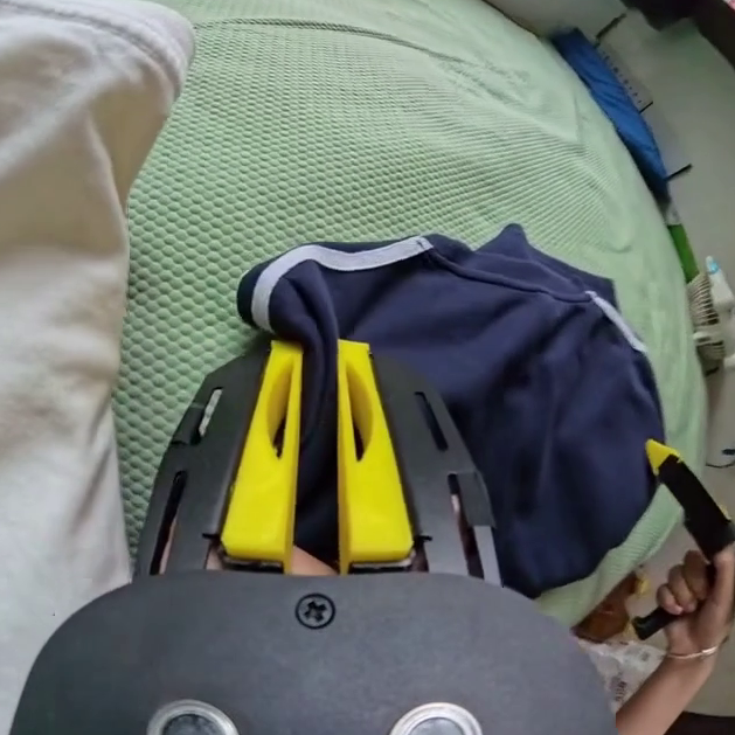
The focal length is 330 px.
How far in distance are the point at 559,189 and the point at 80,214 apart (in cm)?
45.8

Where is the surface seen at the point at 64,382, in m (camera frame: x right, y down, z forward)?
(-0.070, 0.004, 0.055)

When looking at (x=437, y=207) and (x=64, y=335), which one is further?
(x=437, y=207)

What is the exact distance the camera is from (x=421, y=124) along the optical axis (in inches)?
9.81

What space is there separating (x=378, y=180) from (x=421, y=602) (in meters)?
0.236

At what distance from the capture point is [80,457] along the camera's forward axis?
0.194 ft

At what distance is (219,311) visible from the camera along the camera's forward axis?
15.4cm

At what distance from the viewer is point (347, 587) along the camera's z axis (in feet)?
0.166

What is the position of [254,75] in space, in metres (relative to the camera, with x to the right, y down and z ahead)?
(-0.078, -0.223, 0.180)

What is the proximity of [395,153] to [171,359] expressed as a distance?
216 mm

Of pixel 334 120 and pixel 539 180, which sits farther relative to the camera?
pixel 539 180

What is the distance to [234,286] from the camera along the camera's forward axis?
6.26 inches

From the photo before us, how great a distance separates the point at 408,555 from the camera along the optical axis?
0.218ft

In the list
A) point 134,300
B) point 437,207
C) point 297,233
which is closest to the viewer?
point 134,300

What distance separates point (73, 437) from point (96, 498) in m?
0.018

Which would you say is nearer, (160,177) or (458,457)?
(458,457)

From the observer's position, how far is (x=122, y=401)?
128 mm

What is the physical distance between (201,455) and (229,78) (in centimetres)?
26.0

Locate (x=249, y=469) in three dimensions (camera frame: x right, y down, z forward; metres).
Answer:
(-0.028, 0.025, 0.074)

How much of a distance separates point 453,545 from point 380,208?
0.204 m

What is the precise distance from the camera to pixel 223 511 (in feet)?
0.211

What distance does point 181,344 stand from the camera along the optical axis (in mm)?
144

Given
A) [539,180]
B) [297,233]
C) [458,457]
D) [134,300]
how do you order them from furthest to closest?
[539,180] → [297,233] → [134,300] → [458,457]
